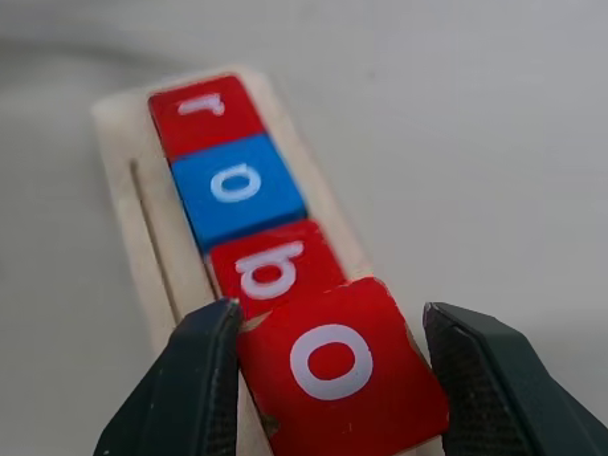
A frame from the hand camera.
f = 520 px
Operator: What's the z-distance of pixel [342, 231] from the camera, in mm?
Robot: approximately 150 mm
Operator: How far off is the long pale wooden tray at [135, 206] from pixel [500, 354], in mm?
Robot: approximately 114 mm
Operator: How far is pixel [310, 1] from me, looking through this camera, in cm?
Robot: approximately 22.1 cm
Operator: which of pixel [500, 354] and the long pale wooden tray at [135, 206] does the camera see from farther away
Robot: the long pale wooden tray at [135, 206]
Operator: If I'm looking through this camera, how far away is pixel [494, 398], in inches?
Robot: approximately 2.7 in
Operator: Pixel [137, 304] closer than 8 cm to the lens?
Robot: no
